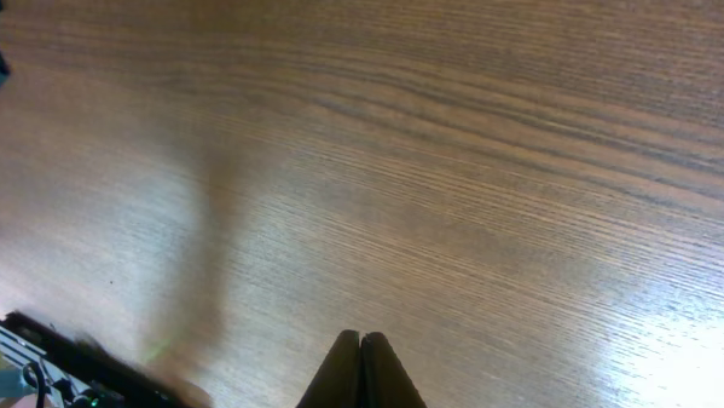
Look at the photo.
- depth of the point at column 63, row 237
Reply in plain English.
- The camera is 38.4 centimetres from the point at column 63, row 237.
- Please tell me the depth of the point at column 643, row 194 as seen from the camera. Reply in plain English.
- Somewhere near 18.0 centimetres.
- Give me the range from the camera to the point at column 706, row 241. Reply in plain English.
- That's 17.6 centimetres.
